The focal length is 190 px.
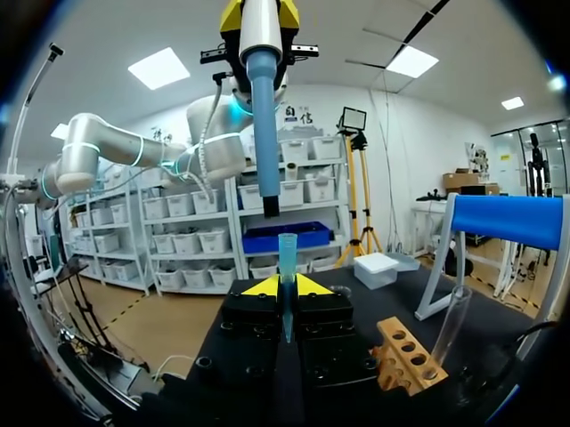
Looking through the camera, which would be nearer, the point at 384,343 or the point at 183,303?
the point at 384,343

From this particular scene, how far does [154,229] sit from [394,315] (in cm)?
282.5

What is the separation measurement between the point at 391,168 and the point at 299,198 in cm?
159.1

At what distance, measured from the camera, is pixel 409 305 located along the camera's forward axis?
0.345 metres

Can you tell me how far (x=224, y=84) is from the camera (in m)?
2.010

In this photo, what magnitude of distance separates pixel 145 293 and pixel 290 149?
2589 millimetres

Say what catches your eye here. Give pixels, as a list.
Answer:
- tube (451, 325)

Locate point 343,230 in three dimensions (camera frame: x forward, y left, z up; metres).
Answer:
(2.231, -0.669, -0.285)

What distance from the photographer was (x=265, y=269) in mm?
1863

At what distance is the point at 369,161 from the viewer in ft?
7.729

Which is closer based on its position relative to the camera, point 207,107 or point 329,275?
point 207,107

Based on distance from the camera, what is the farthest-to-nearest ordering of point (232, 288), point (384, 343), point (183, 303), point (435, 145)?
1. point (435, 145)
2. point (183, 303)
3. point (232, 288)
4. point (384, 343)

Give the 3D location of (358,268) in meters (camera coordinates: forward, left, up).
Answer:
(0.552, -0.223, -0.194)

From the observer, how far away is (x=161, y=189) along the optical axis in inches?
84.84

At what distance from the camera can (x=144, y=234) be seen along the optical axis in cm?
171.8

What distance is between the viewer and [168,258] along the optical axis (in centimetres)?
177.2

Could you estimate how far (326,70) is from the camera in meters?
1.932

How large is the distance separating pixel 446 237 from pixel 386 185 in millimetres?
2389
